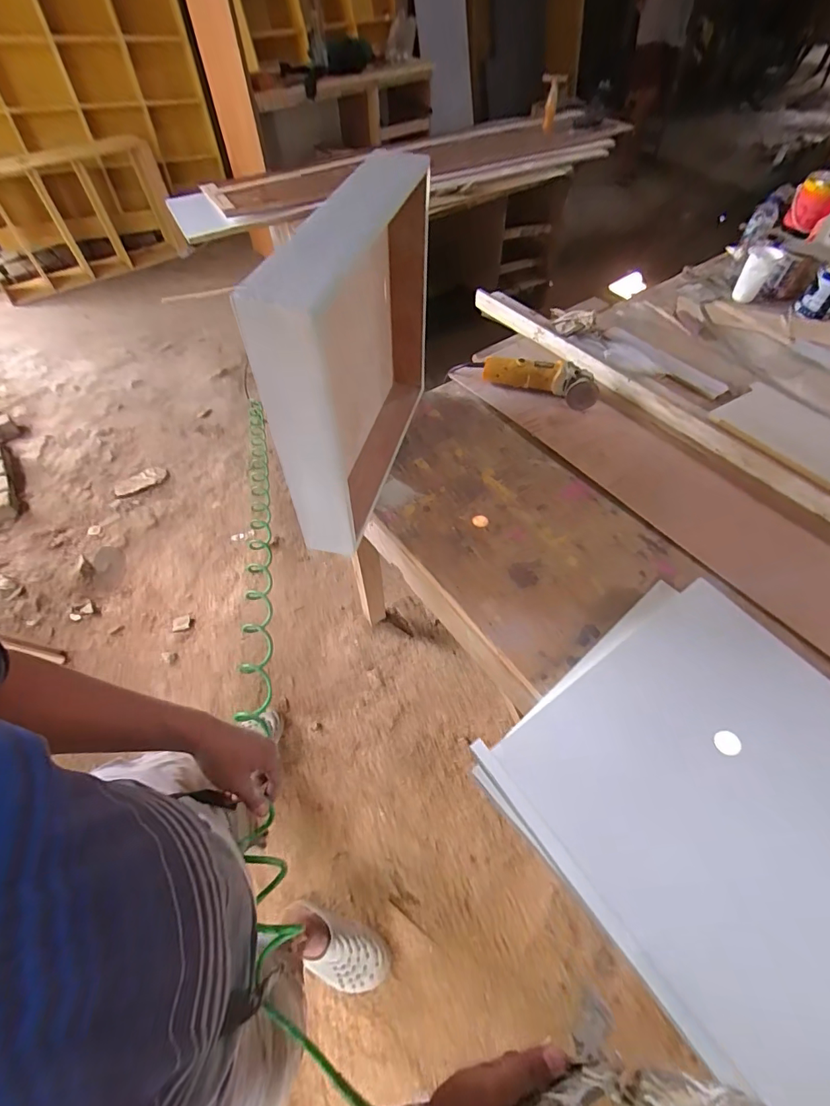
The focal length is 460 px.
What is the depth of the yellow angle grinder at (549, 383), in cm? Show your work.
Opposite edges: (484, 360), (598, 395)
Physical size ≈ 29.4 cm
Size in the image = √((598 - 484)² + (395 - 360)²) = 119 px
Distance from the camera = focal length × physical size / size in the image = 460 × 29.4 / 119 = 113.6 cm
